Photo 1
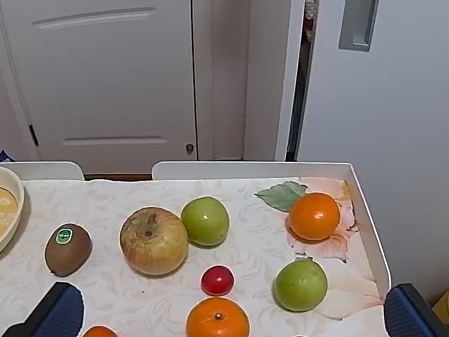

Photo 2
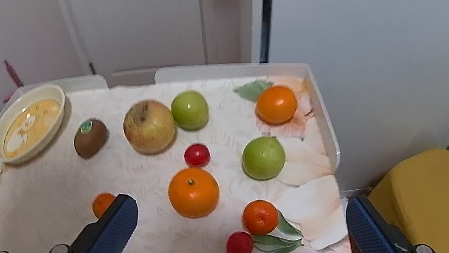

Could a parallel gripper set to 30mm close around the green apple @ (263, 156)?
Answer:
no
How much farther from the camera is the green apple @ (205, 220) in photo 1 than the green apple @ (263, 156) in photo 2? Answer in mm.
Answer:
103mm
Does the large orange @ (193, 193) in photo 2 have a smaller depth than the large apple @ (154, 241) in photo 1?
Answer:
yes
